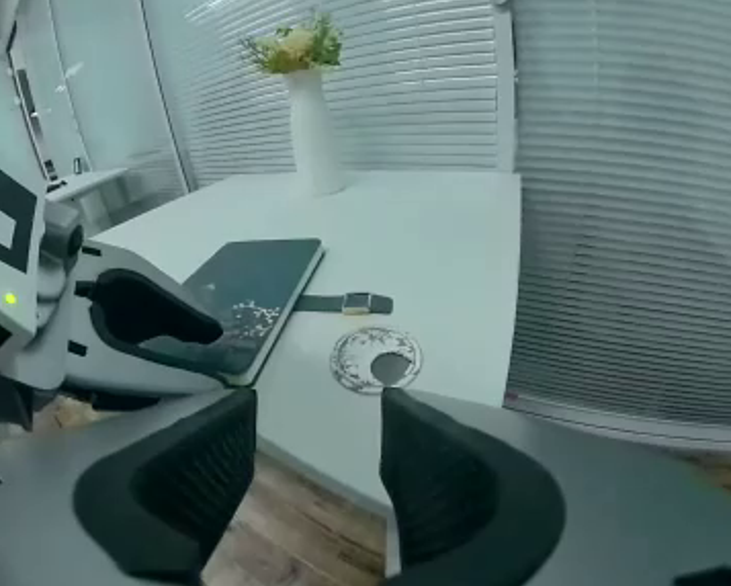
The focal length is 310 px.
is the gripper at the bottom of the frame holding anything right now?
No, its jaws are open with nothing between them.
Of the two, point (170, 134) and the notebook seen at (250, 269), which one is farther back?
Of point (170, 134) and the notebook seen at (250, 269), the one with the larger depth is point (170, 134).
what depth is point (119, 273) at
Give it in m.
The scene depth at point (119, 273) is 0.152 meters.
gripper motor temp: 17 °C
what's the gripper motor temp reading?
17 °C
Along the camera's depth axis, how much farther is point (150, 179) than point (553, 42) (m)?
The camera's distance to point (150, 179) is greater than its distance to point (553, 42) by 0.696 meters.
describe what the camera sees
A white table with a vase of flowers, a dark notebook, a watch and a round patterned disc, with robot gripper parts in the foreground and window blinds behind.
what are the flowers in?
The flowers are in a tall white vase.
